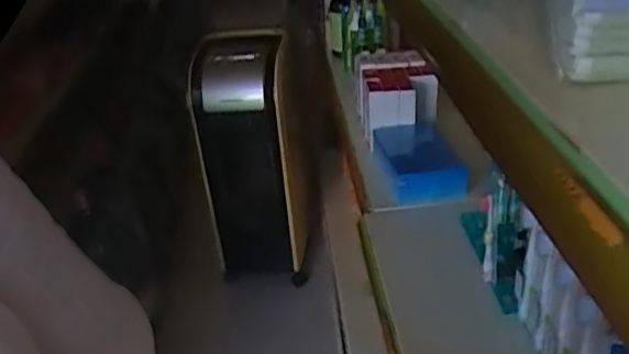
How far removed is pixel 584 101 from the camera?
35.7 centimetres

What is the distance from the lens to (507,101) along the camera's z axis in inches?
13.21

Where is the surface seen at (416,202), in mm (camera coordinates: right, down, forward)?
(182, 46, 1118)

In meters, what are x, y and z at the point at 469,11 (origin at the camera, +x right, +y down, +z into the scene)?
(0.120, -0.129, 0.485)

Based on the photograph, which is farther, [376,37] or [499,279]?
[376,37]

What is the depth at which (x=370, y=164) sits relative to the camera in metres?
1.343

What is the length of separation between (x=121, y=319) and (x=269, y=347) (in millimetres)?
1885

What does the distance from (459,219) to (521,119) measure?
781mm

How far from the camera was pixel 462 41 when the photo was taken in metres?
0.431

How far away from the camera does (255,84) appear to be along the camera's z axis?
1.791 metres

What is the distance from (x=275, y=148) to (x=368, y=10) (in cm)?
50.8

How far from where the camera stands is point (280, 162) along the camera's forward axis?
1.893m

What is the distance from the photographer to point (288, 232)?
1.991m

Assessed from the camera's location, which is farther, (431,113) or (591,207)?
(431,113)

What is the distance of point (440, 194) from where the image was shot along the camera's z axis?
42.49 inches

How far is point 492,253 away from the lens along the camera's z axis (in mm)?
880

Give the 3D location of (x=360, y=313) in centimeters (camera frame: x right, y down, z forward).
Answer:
(13.8, 41.4, 188.8)

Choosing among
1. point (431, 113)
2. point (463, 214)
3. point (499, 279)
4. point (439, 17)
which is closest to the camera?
point (439, 17)

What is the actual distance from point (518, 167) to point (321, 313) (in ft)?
5.605

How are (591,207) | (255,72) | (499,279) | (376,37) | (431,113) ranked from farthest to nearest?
(255,72), (376,37), (431,113), (499,279), (591,207)

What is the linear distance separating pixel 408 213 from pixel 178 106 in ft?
5.803

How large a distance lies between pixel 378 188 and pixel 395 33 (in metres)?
0.391
